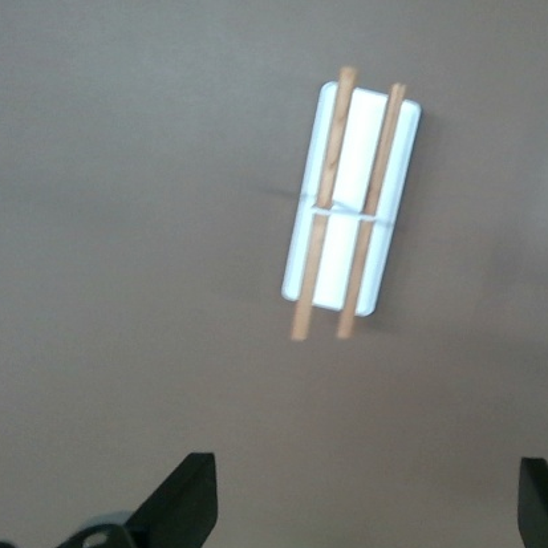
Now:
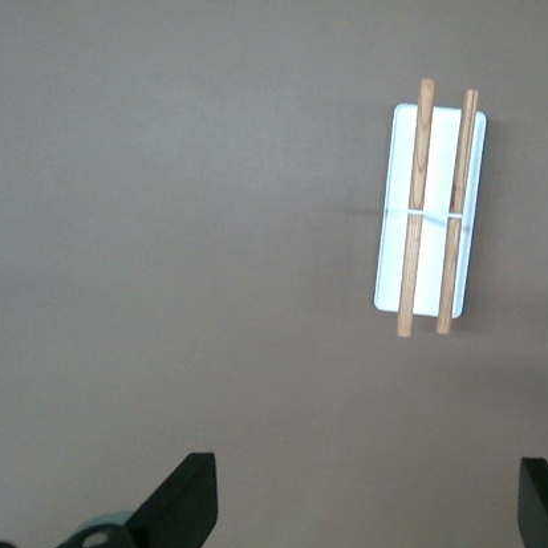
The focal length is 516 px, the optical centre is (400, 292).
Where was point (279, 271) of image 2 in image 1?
[183, 245]
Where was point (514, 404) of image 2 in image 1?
[417, 406]
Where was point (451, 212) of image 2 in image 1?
[363, 214]
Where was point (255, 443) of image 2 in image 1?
[146, 420]
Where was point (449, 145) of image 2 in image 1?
[377, 133]
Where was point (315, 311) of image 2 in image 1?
[219, 291]
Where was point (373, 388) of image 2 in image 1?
[275, 376]
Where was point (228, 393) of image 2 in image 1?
[120, 366]
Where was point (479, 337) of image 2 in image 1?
[389, 337]
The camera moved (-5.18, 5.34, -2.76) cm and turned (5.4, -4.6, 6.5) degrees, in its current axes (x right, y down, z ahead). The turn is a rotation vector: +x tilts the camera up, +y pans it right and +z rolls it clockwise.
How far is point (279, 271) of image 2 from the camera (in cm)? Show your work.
Match in image 1: (183, 245)
Lens distortion: small
With the camera's turn undone = (183, 245) rotated by (-5.4, 4.6, -6.5) degrees = (230, 316)
Disparity in x = 230 - 279 = -49 px
Pixels from centre = 230 - 400 = -170 px
Depth = (focal length · move right - pixels from centre · move ahead) / disparity = (516 · (-5.18) - (-170) · (-2.76)) / (-49) = (-2672.88 - 469.2) / (-49) = -3142.08 / (-49) = 64.1 cm
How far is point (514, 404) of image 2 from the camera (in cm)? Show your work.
Match in image 1: (417, 406)
Lens distortion: small
With the camera's turn undone = (417, 406) rotated by (-5.4, 4.6, -6.5) degrees = (476, 454)
Disparity in y = 454 - 404 = 50 px
Pixels from centre = 454 - 292 = 162 px
Depth = (focal length · move down - pixels from centre · move ahead) / disparity = (516 · 5.34 - 162 · (-2.76)) / 50 = (2755.44 - (-447.12)) / 50 = 3202.56 / 50 = 64.1 cm
